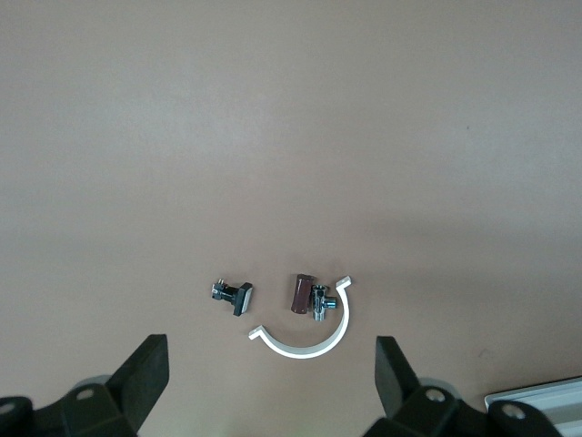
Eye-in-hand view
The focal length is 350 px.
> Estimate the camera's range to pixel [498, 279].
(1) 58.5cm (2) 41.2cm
1
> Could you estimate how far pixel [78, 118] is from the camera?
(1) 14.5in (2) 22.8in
2
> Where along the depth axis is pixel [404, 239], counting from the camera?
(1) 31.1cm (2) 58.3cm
2
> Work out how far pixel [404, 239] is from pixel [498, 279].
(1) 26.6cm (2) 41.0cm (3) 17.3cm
3
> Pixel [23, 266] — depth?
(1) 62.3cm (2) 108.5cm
1
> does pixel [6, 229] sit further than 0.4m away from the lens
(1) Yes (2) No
1
